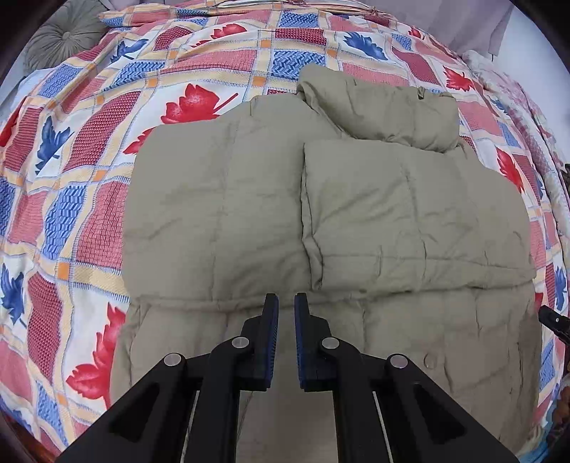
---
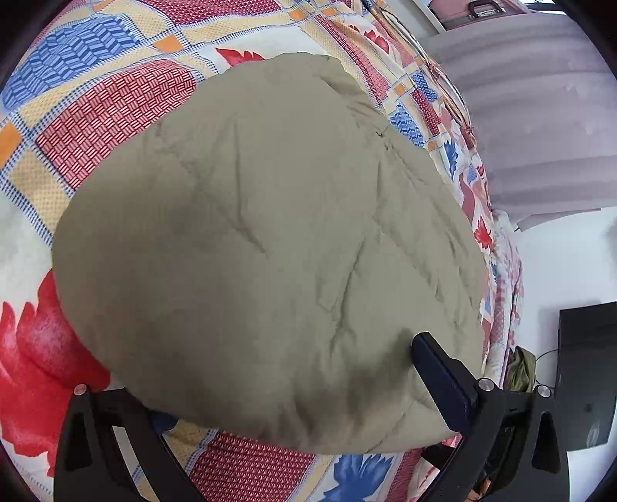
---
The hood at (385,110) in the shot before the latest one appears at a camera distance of 20.6 centimeters.
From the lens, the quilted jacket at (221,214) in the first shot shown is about 15.7 centimeters away.
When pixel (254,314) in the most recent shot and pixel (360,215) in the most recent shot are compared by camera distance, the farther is pixel (360,215) in the most recent shot.
